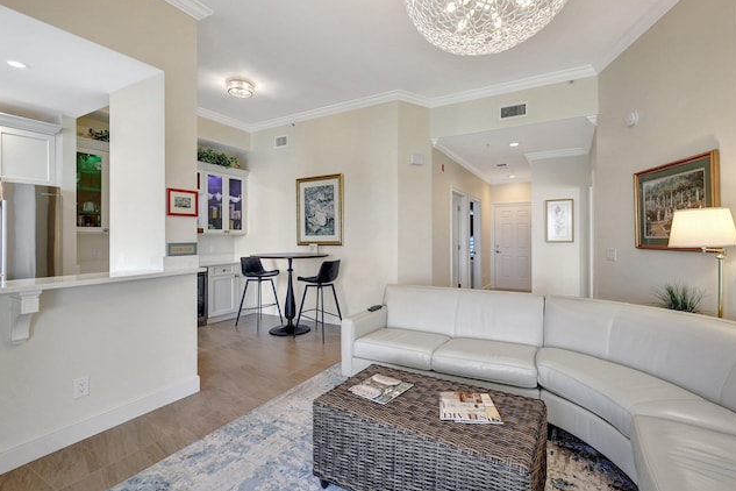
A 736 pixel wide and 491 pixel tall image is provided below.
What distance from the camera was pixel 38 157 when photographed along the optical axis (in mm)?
3392

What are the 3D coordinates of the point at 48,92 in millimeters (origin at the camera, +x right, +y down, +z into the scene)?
(-2697, -1292, 2884)

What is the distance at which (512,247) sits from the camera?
8.07m

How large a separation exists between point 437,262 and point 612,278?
207 cm

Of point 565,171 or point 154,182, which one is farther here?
point 565,171

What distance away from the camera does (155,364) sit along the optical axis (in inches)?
98.3

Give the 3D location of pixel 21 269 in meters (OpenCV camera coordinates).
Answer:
(-3.06, 0.21, 3.03)

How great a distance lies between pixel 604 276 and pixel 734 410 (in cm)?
227

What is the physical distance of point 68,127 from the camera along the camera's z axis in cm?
356

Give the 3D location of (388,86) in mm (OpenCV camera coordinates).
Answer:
(259, -1932, 4128)

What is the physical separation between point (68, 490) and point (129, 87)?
266cm

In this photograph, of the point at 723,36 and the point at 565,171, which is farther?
the point at 565,171

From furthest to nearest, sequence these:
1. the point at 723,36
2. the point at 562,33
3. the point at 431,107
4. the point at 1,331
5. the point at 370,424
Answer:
1. the point at 431,107
2. the point at 562,33
3. the point at 723,36
4. the point at 1,331
5. the point at 370,424

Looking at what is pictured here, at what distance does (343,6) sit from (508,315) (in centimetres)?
279

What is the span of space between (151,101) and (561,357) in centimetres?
341

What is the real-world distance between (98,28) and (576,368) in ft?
11.9

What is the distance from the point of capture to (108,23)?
2193mm

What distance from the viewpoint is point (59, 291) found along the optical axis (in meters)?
2.05

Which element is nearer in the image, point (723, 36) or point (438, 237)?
point (723, 36)

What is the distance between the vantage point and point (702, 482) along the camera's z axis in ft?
3.62

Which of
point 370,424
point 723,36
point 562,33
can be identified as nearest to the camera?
point 370,424

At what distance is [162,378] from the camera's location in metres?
2.54

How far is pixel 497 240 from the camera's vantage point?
27.0 ft
